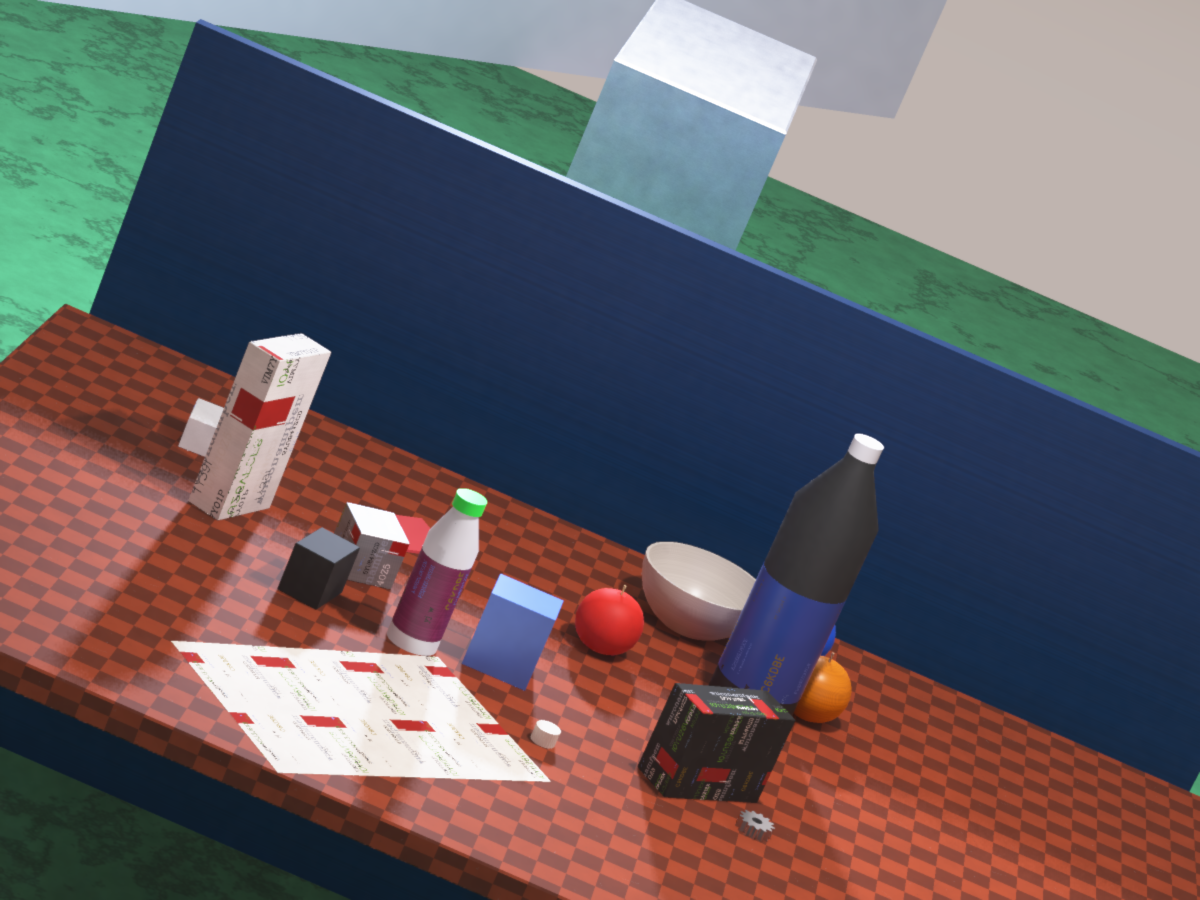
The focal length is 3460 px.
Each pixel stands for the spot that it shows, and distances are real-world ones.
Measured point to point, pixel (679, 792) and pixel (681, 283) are 82 cm apart.
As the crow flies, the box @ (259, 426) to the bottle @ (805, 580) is 55 cm.
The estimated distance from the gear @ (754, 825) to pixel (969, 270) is 476 cm.
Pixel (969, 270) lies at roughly 783 cm from the camera.
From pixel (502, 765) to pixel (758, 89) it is 274 cm.
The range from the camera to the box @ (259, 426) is 332 cm.
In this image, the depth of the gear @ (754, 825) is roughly 317 cm.
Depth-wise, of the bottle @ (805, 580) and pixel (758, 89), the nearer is the bottle @ (805, 580).
